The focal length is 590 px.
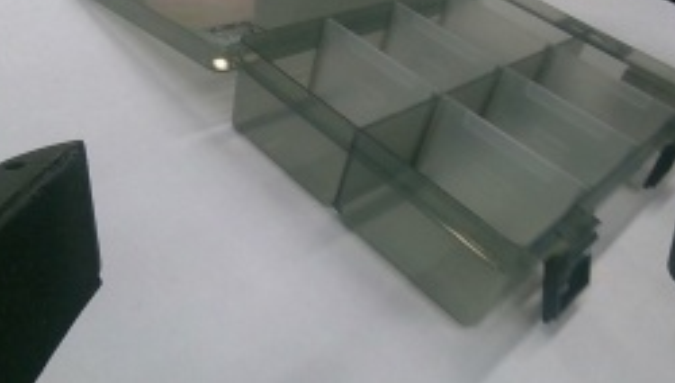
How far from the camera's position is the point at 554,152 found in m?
0.248

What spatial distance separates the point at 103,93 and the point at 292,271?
117 mm

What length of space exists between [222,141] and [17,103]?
8.2cm

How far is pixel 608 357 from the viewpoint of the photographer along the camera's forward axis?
0.202m

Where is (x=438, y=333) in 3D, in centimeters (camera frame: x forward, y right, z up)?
(19.2, 3.2, -4.5)

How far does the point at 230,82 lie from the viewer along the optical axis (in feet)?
0.884

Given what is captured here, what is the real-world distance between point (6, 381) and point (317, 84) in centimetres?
20.6

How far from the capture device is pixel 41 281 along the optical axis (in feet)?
0.247

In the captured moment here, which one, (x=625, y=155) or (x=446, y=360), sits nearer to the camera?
(x=446, y=360)

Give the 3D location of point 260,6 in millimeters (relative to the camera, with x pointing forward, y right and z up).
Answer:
(319, -43, 103)

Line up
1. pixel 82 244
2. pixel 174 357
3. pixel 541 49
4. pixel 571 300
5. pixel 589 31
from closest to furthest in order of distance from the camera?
pixel 82 244, pixel 174 357, pixel 571 300, pixel 541 49, pixel 589 31

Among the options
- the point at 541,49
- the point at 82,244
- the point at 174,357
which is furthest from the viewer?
the point at 541,49

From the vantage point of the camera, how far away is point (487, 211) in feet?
0.732

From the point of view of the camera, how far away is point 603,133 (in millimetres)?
235

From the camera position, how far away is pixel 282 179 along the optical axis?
0.229 meters

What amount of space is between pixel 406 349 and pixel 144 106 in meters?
0.144

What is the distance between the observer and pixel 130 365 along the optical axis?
0.524 feet

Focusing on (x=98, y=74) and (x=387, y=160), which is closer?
(x=387, y=160)

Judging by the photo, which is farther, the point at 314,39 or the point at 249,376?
the point at 314,39

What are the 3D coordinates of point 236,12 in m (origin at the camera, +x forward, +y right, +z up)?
(0.307, -0.054, 0.096)

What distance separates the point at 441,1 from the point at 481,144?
12.3 centimetres

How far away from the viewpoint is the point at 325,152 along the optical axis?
0.211m

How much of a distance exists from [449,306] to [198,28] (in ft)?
0.606
